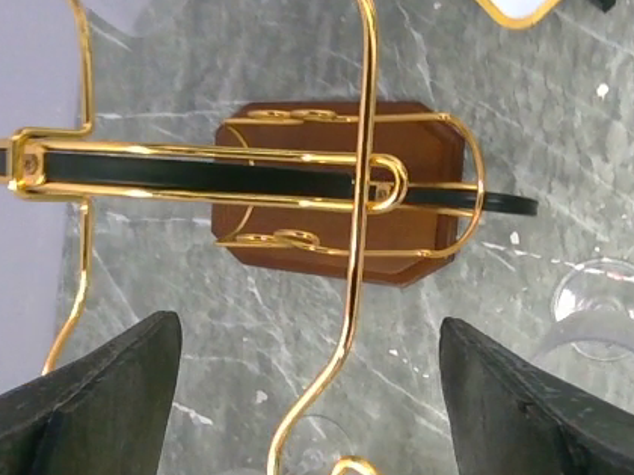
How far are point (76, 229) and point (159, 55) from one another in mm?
205

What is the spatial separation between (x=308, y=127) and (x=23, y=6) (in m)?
0.292

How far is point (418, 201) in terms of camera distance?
1.274 ft

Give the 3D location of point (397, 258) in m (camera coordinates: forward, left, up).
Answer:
(0.443, -0.060, -0.016)

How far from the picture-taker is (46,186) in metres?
0.213

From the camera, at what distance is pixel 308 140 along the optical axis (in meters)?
0.475

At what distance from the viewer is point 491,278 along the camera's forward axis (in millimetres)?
428

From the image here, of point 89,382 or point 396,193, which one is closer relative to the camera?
point 89,382

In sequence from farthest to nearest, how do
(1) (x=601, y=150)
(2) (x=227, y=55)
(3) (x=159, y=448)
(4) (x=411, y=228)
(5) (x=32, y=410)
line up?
(2) (x=227, y=55) > (4) (x=411, y=228) > (1) (x=601, y=150) > (3) (x=159, y=448) > (5) (x=32, y=410)

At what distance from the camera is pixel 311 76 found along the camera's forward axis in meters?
0.484

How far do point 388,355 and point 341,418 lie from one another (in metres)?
0.072

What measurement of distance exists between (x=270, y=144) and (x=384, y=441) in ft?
0.852

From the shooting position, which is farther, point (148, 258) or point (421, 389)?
point (148, 258)

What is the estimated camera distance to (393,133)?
0.440m

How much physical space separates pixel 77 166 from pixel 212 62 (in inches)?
13.63

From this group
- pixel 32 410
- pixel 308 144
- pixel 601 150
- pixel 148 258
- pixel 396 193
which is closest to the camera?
pixel 32 410

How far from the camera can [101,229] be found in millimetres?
602

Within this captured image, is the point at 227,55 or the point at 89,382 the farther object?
the point at 227,55

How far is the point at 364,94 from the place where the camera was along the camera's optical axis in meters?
0.176

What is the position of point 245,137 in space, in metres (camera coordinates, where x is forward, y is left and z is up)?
(0.502, 0.061, 0.084)

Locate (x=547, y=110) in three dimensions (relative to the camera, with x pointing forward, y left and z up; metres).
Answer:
(0.405, -0.157, 0.086)

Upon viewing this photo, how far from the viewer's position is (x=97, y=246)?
23.90 inches

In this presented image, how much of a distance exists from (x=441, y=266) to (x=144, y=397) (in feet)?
1.131
